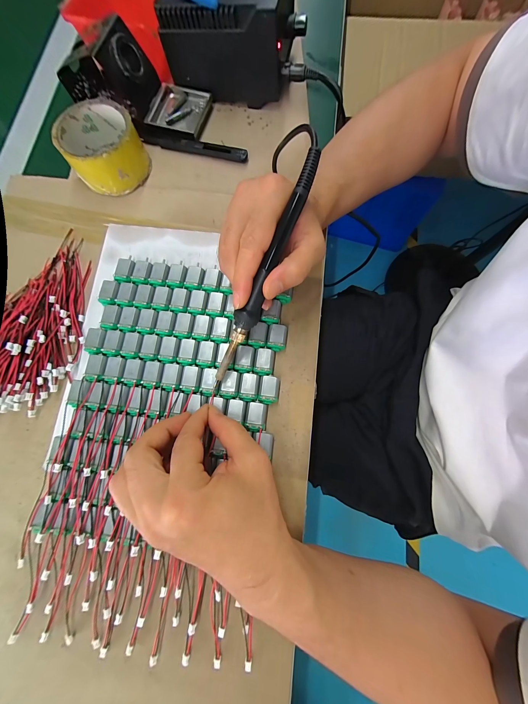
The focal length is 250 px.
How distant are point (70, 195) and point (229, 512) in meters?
0.392

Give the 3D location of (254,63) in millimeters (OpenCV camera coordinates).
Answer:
(-11, -335, 289)

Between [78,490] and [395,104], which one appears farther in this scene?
[395,104]

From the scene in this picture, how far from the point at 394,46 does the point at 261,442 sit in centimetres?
88.6

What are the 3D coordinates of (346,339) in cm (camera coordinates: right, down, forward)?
(12.1, -1.8, 36.8)

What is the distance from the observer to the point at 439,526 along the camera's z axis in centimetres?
34.1

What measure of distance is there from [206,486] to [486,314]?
271 mm

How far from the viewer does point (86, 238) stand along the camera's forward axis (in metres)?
0.294

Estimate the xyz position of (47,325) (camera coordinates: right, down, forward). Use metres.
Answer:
(-0.224, -0.027, 0.259)

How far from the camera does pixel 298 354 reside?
0.265 meters

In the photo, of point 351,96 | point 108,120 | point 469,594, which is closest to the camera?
point 108,120

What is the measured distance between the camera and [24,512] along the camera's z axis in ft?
0.761

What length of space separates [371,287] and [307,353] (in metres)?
0.971

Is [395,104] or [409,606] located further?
[395,104]

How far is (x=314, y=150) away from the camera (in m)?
0.182

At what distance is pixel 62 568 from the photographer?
8.54 inches

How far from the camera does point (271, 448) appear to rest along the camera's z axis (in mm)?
232

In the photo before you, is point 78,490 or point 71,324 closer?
point 78,490

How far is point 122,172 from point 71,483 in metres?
0.329

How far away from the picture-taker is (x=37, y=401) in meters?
0.248

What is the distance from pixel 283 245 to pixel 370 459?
0.302m

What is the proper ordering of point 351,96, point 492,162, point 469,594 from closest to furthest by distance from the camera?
1. point 492,162
2. point 469,594
3. point 351,96

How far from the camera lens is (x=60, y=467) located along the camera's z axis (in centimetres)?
22.2
